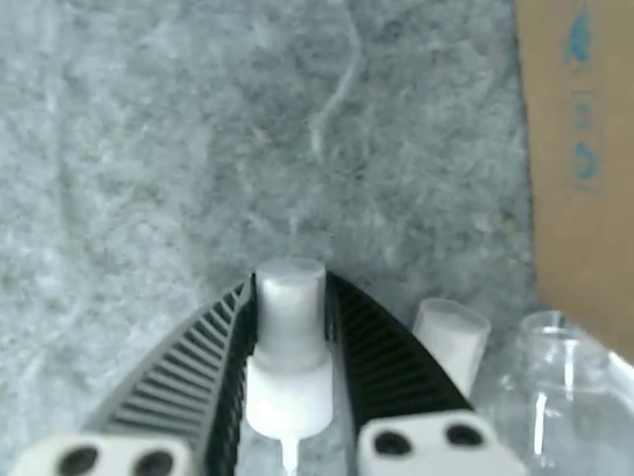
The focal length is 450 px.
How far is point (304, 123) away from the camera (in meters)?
0.110

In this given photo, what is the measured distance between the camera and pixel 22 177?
0.383 feet

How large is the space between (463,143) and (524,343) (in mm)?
58

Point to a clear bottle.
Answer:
(555,383)

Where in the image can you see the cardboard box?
(581, 149)

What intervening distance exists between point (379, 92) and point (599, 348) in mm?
89

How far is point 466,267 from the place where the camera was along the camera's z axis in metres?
0.117

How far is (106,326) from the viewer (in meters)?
0.125

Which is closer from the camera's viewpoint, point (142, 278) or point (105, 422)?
point (105, 422)

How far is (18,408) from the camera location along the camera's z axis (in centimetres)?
13.4

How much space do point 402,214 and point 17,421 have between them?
0.130 m

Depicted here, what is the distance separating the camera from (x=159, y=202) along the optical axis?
116 mm

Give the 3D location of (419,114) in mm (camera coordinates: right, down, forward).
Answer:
(25, -31, 108)

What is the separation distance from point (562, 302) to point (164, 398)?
0.096m

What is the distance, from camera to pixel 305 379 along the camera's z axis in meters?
0.119

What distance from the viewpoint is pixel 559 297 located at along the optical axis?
4.49 inches

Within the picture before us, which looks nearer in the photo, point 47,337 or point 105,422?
point 105,422

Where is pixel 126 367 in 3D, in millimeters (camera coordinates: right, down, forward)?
(-54, 35, 128)
